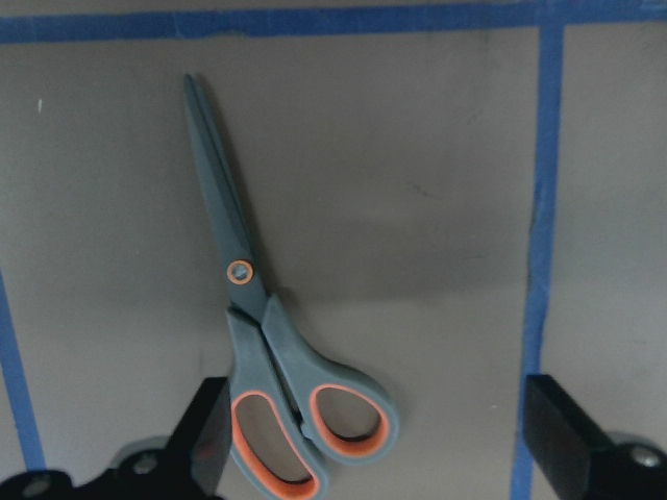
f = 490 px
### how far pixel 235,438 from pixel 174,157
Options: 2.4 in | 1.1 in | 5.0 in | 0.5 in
5.0 in

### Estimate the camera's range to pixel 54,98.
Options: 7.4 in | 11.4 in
7.4 in

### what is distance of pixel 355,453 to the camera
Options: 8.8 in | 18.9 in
8.8 in

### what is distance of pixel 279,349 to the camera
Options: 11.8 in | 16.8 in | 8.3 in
8.3 in

